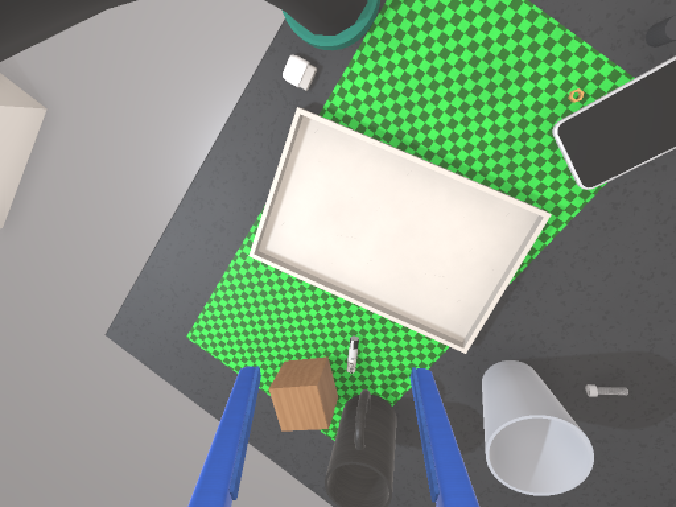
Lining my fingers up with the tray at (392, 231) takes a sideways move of 6 cm to the right.
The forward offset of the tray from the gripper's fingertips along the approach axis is 26 cm.
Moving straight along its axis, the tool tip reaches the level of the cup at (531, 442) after 12 cm.
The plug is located 32 cm from the end effector's fingertips.
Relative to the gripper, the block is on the left.
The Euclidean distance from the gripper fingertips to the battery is 32 cm.
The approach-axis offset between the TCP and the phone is 25 cm.
